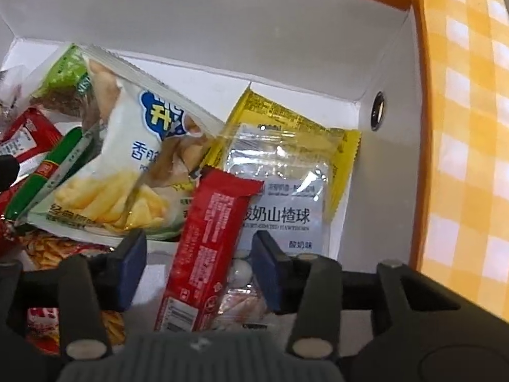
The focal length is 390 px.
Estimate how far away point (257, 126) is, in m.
0.230
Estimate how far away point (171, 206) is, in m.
0.188
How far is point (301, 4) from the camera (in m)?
0.172
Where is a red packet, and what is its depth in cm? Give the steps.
Position in the image: (201, 261)
Edge pixels: (178, 244), (230, 263)
Apparent size = sqrt((230 - 178)^2 + (263 - 244)^2) = 55 px
Actual size ≈ 2.6 cm
Distance = focal length * actual size / apparent size = 390 * 2.6 / 55 = 18.4 cm
